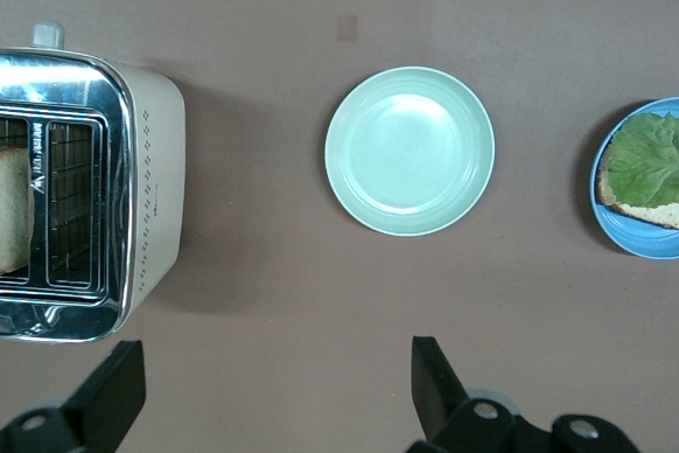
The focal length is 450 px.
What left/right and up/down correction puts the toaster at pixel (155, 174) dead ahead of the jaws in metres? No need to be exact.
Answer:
You'd go 0.13 m left and 0.04 m up.
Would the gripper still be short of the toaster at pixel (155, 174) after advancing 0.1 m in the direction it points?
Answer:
Yes.
